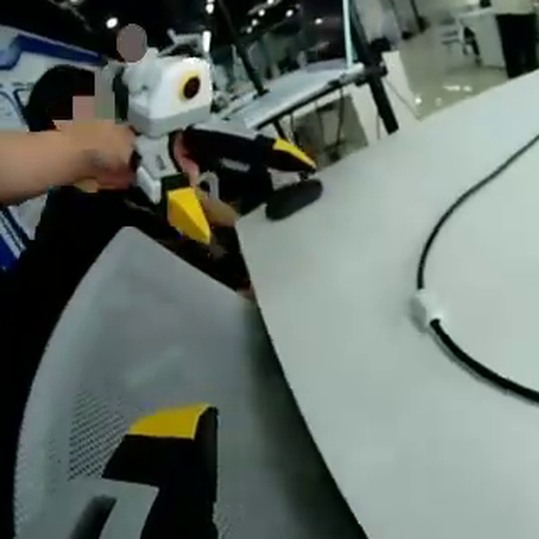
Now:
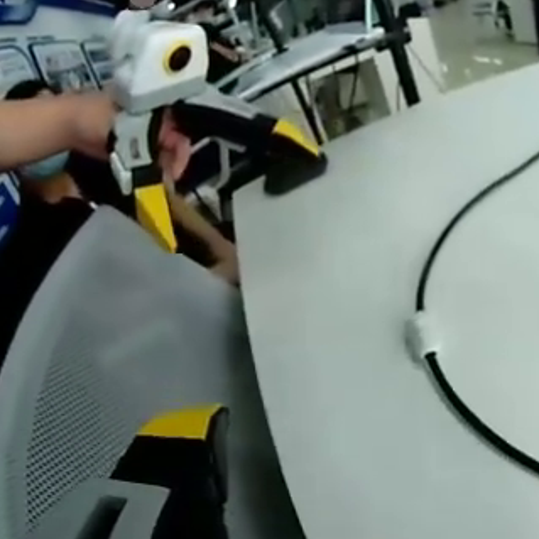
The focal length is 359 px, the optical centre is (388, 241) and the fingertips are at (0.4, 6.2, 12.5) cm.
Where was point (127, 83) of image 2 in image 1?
[145, 110]
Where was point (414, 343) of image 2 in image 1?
[419, 318]
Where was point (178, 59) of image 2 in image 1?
[190, 89]
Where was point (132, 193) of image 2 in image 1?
[164, 198]
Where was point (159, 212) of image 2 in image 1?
[194, 210]
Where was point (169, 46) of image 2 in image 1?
[182, 77]
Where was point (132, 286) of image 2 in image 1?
[159, 301]
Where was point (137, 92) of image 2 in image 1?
[155, 117]
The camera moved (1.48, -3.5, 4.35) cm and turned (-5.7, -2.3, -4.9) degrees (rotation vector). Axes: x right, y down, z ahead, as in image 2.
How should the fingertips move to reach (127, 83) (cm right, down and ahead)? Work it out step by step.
Same point in image 1: (145, 110)
Lens distortion: too large to triangulate
Depth ≈ 19.0 cm
Right of the camera ≈ -18.9 cm
Down from the camera ≈ -11.5 cm
Offset = (right, down, depth) - fingertips = (-18.9, -11.5, 19.0) - (0.4, 6.2, 12.5) = (-19.3, -17.7, 6.5) cm
Between the fingers? no
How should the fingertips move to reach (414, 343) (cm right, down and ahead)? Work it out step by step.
Same point in image 1: (419, 318)
Lens distortion: small
Corrected for the turn = (419, 318) rotated by (5.7, 2.3, 4.9) degrees = (428, 284)
Shift in y = 284 - 343 = -59 px
Pixels from centre = 284 - 241 = 43 px
Depth = (focal length · move down - pixels from centre · move ahead) / shift = (359 · (-3.5) - 43 · 4.35) / (-59) = (-1256.5 - 187.05) / (-59) = -1443.55 / (-59) = 24.5 cm
Right of the camera ≈ 1.8 cm
Down from the camera ≈ 7.2 cm
Offset = (right, down, depth) - fingertips = (1.8, 7.2, 24.5) - (0.4, 6.2, 12.5) = (1.4, 1.0, 12.0) cm
Between the fingers? no
